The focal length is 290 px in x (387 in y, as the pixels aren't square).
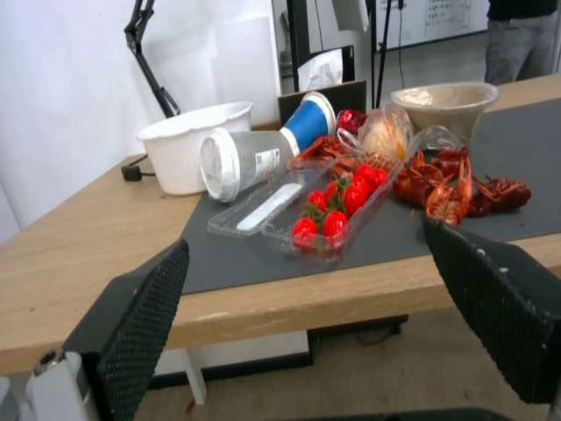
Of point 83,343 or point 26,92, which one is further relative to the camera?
point 26,92

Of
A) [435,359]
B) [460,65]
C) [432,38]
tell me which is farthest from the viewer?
[460,65]

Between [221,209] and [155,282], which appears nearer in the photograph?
[155,282]

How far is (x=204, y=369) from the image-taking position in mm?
1117

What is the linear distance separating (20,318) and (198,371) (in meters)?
0.840

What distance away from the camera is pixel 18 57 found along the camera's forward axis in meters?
0.761

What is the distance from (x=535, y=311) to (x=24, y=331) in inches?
14.88

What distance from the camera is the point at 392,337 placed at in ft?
3.794

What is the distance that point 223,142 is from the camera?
39.8cm

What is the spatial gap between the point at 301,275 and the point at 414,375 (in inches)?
37.65

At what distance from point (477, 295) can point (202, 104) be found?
819 mm

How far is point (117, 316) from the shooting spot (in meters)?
0.077

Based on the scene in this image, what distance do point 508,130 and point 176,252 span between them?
1.885 feet

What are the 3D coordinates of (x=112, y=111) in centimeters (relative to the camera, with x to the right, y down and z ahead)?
(-49.6, -23.1, 81.1)

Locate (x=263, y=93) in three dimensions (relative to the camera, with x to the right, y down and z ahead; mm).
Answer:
(-53, -255, 771)

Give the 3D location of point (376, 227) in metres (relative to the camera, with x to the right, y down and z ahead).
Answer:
(0.104, 0.009, 0.314)

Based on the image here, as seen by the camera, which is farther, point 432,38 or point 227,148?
point 432,38

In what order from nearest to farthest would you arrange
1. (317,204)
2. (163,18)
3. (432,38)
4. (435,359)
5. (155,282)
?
(155,282)
(317,204)
(163,18)
(435,359)
(432,38)

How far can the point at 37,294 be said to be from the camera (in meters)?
0.322

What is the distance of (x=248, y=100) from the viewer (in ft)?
2.546

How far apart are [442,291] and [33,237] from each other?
0.599 metres

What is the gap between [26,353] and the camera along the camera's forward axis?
0.254 metres

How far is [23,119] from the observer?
0.812m
